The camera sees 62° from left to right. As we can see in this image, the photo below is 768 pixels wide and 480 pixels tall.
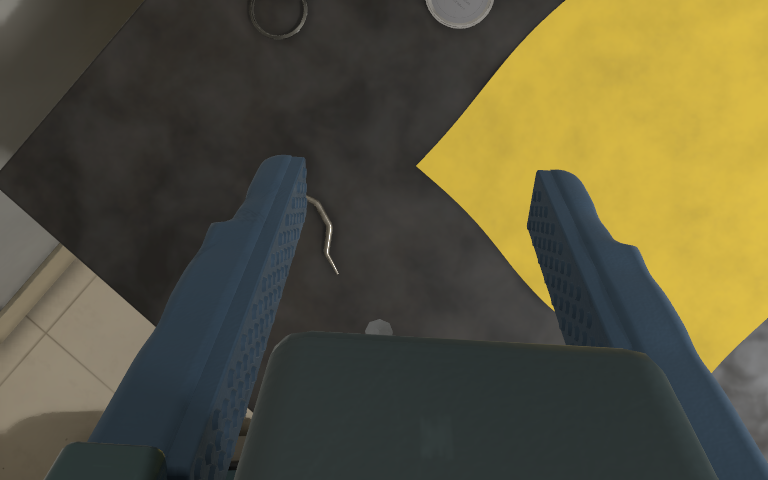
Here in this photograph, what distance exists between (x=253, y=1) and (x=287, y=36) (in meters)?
0.034

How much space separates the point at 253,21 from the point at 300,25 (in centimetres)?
3.2

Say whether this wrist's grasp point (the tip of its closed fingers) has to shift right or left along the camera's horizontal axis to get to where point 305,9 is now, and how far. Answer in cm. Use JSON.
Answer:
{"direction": "left", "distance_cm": 6.3}

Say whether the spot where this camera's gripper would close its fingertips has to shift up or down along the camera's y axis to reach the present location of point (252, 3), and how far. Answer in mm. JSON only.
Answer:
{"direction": "up", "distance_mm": 150}

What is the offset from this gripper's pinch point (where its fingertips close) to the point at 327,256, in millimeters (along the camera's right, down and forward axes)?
(-49, 24, 282)

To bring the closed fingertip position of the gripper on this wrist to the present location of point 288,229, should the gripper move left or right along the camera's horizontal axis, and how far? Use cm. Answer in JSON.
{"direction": "left", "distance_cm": 3.1}

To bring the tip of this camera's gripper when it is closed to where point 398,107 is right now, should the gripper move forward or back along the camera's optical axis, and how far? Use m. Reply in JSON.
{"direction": "forward", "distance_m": 0.277}

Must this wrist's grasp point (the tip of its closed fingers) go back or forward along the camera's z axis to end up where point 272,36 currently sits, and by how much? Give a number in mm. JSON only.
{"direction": "forward", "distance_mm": 270}

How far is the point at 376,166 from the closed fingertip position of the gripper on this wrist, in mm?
284

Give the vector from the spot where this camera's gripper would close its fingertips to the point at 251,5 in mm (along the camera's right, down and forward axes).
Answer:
(-100, -148, 268)

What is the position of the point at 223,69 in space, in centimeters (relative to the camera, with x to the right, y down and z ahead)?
(-11.2, -11.9, 44.4)

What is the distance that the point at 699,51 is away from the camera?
1.436 ft

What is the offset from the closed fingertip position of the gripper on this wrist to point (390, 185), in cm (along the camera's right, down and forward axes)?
(-0.5, -2.6, 28.1)

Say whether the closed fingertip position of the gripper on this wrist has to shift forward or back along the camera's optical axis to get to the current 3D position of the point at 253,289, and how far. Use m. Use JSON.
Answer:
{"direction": "back", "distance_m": 0.056}

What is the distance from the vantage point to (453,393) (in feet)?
0.148

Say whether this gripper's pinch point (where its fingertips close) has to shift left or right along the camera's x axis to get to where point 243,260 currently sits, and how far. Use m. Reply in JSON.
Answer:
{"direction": "left", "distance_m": 0.035}

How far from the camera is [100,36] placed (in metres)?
0.734

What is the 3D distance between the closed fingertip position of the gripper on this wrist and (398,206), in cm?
28.3

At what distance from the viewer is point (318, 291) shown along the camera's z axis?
0.456 m
